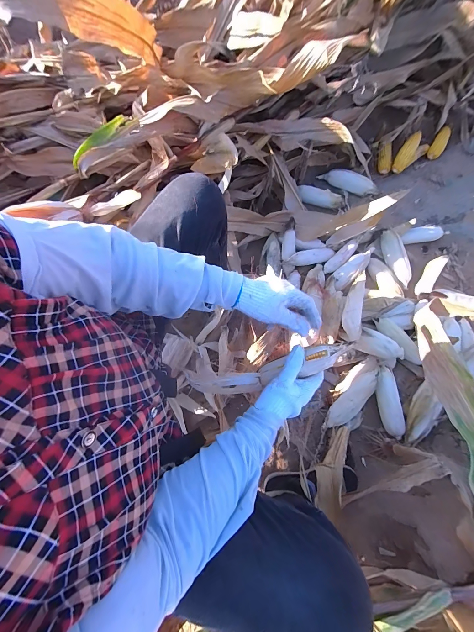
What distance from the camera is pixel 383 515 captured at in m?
0.712

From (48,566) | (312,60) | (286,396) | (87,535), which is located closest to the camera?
(48,566)

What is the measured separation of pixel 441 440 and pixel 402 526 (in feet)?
0.856

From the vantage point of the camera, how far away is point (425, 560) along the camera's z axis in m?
0.617

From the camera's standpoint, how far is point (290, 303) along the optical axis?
44.1 cm

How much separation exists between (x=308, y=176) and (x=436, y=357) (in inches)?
32.75

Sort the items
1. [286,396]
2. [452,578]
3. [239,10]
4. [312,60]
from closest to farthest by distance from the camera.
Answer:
[286,396]
[312,60]
[452,578]
[239,10]

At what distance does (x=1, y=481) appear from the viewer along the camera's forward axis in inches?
6.81

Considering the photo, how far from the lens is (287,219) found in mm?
969

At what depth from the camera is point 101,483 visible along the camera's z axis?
0.798 ft

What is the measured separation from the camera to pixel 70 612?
18.9cm

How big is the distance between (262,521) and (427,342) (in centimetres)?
54.1

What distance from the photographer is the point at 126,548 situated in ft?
0.811

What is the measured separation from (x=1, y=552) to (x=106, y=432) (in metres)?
0.098

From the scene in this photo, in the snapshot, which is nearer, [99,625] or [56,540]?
[56,540]

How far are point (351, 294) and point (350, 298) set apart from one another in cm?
1.5

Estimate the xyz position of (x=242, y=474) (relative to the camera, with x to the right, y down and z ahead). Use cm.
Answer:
(0.7, 21.8, 38.3)

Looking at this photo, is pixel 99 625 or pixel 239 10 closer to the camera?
pixel 99 625

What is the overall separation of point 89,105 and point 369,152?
3.128 ft

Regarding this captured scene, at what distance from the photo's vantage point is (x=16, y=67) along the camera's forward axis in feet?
2.616

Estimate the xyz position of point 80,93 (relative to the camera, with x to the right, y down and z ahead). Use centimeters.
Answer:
(-43.1, -61.2, 76.4)

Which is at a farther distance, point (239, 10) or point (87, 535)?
point (239, 10)

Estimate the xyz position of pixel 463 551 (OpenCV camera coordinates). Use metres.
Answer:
(0.500, 0.520, 0.614)
